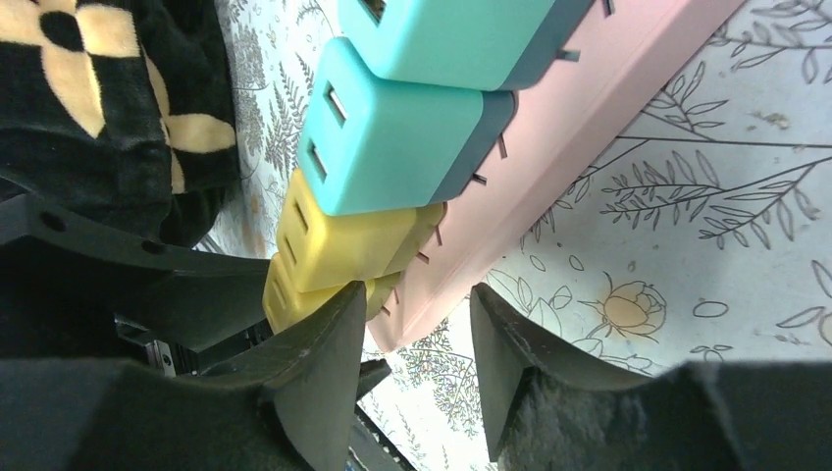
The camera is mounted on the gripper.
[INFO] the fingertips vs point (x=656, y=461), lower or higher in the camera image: higher
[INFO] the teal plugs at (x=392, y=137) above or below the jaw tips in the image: above
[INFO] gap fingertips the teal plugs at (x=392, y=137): 68 millimeters
